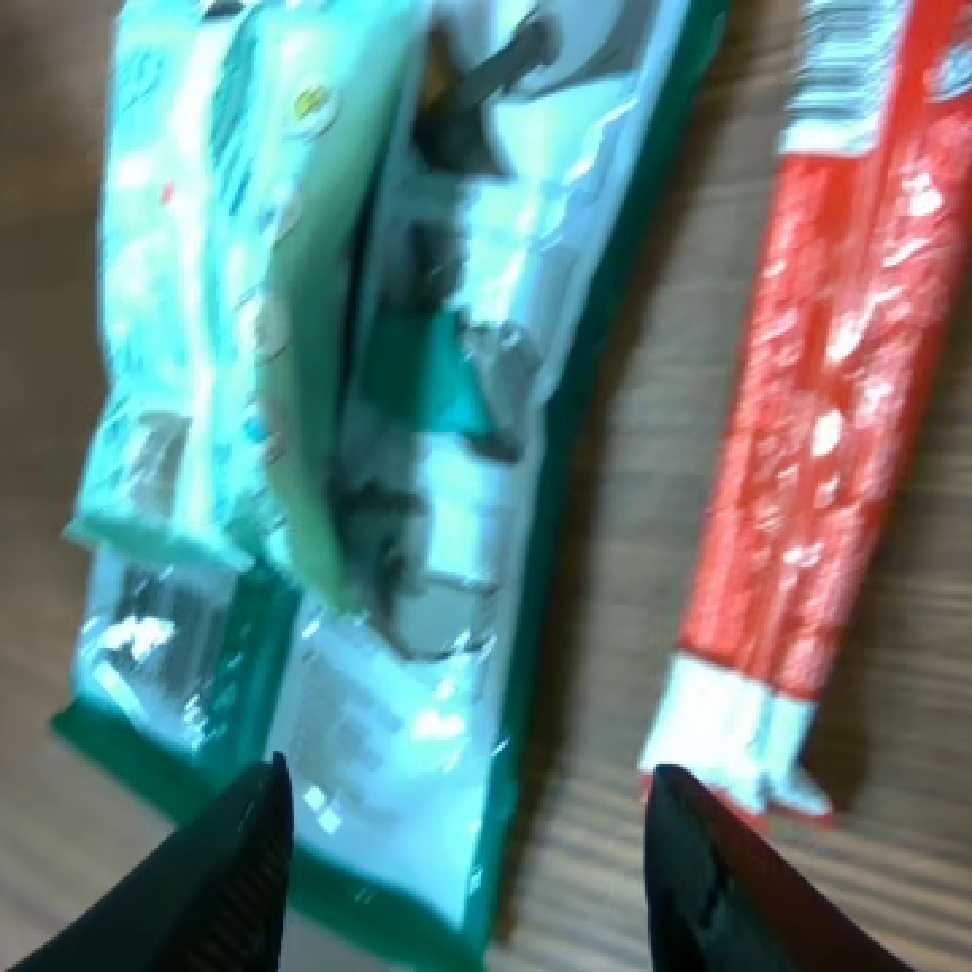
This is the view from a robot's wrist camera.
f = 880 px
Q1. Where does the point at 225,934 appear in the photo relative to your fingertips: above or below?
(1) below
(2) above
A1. 1

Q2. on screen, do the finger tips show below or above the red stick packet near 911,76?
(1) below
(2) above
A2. 1

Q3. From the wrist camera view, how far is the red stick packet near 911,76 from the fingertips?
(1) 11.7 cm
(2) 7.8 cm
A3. 1

